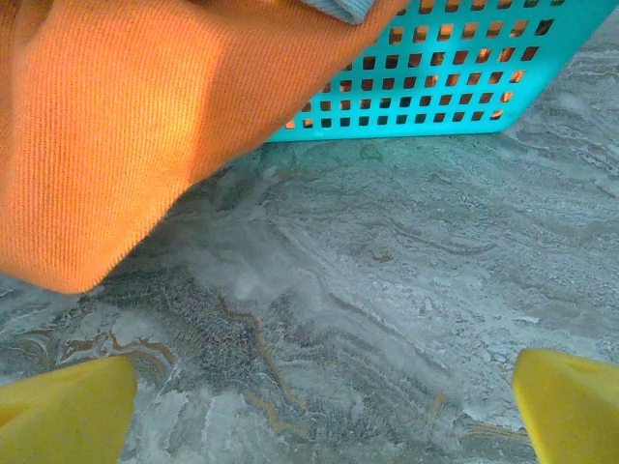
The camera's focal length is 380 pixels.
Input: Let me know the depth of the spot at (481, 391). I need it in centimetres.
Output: About 14.2 centimetres
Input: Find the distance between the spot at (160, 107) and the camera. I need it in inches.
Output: About 4.6 inches
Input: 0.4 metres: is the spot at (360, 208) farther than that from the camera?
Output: No
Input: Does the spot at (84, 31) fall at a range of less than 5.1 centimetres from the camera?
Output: No
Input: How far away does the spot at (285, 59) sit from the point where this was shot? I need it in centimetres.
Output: About 11.4 centimetres
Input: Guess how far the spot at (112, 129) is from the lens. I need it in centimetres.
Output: About 11.7 centimetres
